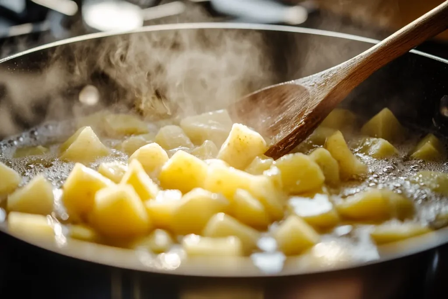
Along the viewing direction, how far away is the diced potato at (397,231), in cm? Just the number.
33.7
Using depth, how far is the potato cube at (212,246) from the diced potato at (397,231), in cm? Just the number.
9.5
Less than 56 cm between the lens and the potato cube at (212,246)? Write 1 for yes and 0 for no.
1
